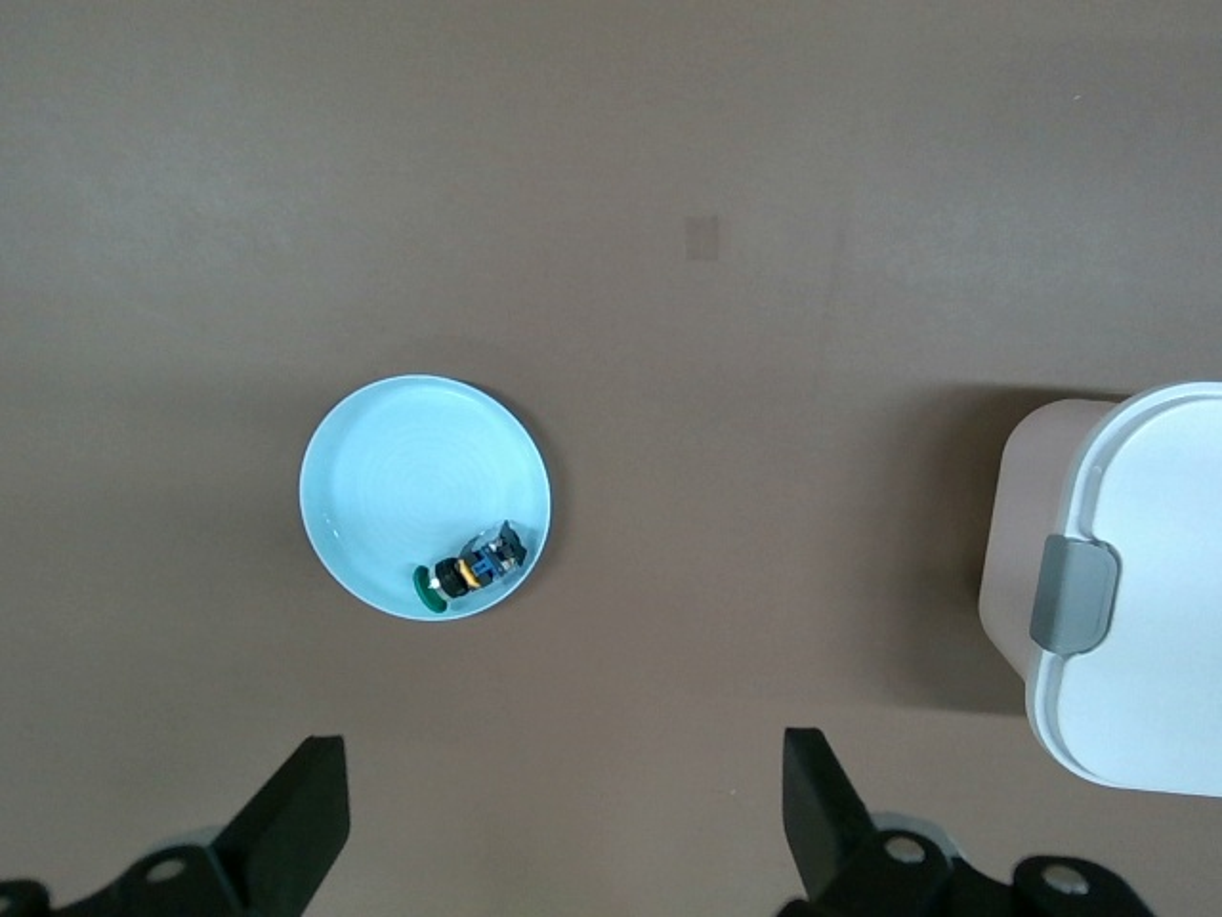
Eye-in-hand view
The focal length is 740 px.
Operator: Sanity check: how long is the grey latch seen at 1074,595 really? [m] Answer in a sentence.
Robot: It's about 0.064 meters long.
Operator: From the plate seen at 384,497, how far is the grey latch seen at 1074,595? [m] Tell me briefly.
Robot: About 0.452 meters.
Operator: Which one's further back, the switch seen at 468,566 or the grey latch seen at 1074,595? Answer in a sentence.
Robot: The switch is the more distant one.
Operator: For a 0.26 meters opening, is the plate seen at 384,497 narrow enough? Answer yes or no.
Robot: yes
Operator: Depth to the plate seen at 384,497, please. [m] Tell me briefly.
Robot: Roughly 0.556 meters.
